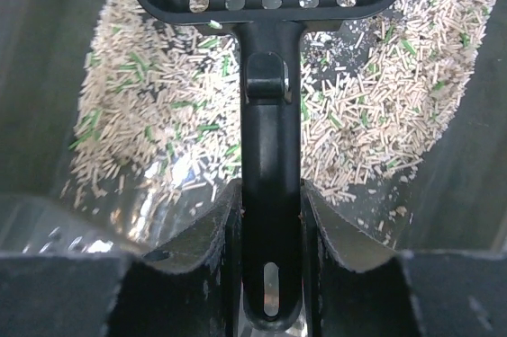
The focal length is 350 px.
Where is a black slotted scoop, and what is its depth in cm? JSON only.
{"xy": [269, 33], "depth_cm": 12.8}
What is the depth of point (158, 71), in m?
0.212
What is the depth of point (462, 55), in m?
0.221
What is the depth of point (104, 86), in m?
0.209
